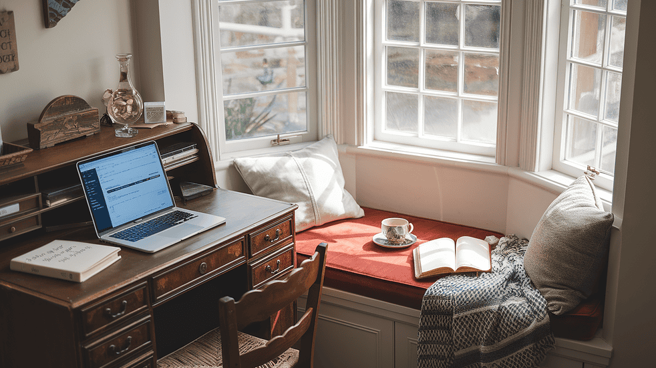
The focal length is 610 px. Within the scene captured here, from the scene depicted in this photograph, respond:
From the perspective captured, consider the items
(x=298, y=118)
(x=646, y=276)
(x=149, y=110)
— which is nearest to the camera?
(x=646, y=276)

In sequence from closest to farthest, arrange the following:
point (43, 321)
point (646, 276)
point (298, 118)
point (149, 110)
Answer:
point (43, 321)
point (646, 276)
point (149, 110)
point (298, 118)

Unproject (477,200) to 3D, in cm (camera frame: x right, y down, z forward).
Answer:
(77, 8, 312)

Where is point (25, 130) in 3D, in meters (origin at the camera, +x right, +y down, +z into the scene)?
(-1.21, -0.21, 2.42)

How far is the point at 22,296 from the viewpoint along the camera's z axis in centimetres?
184

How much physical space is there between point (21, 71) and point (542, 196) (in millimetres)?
2286

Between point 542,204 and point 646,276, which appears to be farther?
point 542,204

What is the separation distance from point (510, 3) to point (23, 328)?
240 cm

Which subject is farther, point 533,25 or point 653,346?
point 533,25

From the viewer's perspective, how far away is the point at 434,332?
242 centimetres

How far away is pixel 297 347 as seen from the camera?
2.97 metres

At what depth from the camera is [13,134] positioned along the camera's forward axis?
2384mm

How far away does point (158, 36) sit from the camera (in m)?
2.77

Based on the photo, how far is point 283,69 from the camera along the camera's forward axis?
3312 millimetres

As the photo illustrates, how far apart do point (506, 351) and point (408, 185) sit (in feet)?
3.96

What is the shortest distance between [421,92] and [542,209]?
0.90 meters

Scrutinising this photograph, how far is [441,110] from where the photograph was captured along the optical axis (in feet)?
10.6

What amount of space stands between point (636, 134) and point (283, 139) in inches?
71.5

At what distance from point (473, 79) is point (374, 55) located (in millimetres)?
562

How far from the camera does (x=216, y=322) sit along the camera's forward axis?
2718 millimetres

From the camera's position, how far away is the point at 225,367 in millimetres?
1837

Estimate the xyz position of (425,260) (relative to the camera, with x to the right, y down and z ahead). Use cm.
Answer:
(42, 33, 265)

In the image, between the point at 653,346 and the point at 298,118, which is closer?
the point at 653,346
